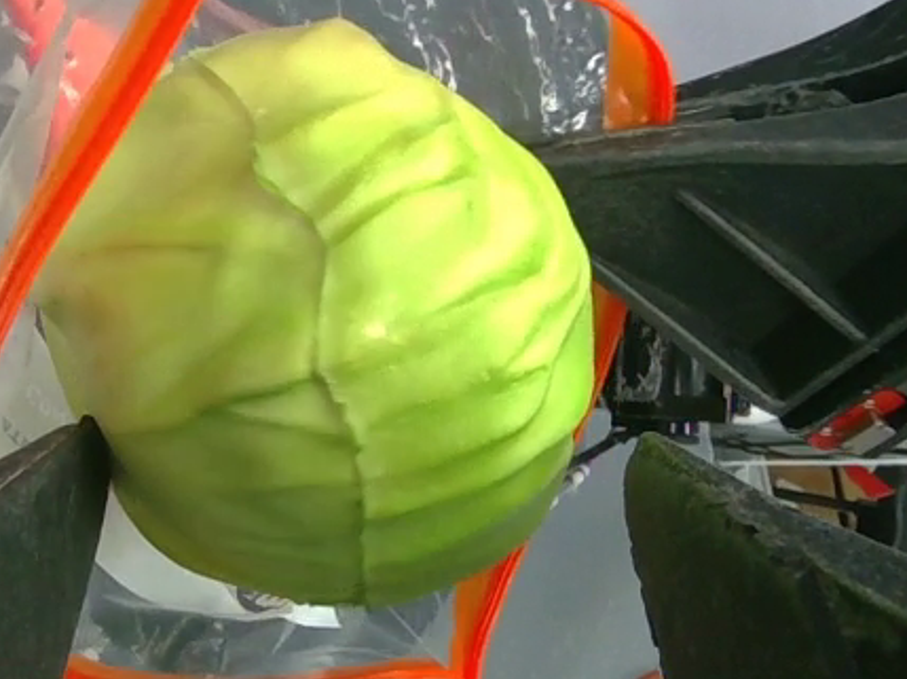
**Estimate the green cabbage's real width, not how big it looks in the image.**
8.4 cm

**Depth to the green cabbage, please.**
12.2 cm

